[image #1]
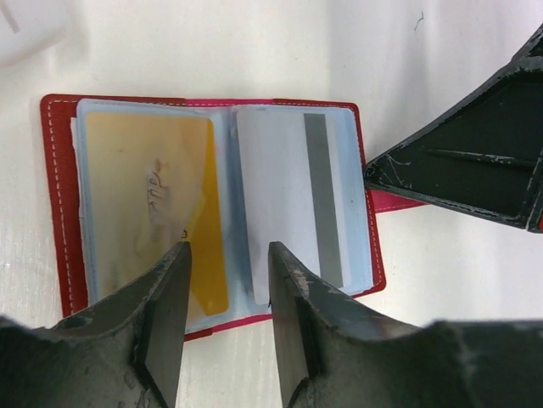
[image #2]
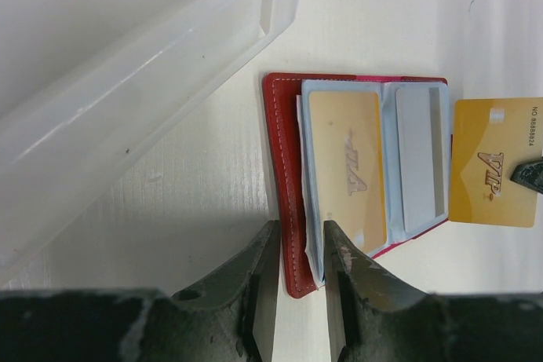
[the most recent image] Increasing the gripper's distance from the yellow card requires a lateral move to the left.
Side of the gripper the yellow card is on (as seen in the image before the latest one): left
